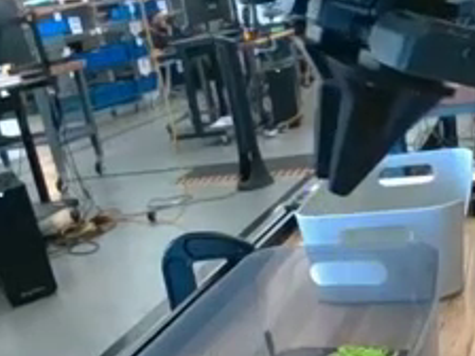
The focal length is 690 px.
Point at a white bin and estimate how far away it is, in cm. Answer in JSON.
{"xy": [355, 221], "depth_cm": 55.0}
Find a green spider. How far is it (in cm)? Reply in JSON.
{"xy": [365, 354], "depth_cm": 48.6}
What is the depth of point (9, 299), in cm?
349.3
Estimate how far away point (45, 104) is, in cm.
446.2
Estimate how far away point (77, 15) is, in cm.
501.3
